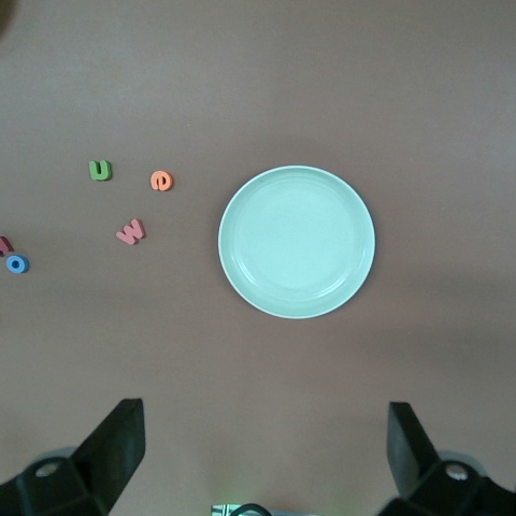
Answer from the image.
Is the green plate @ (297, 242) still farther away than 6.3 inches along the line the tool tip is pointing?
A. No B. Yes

B. Yes

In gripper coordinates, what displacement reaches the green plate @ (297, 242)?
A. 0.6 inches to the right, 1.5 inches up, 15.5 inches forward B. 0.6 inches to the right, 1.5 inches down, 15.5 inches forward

A. 0.6 inches to the right, 1.5 inches up, 15.5 inches forward

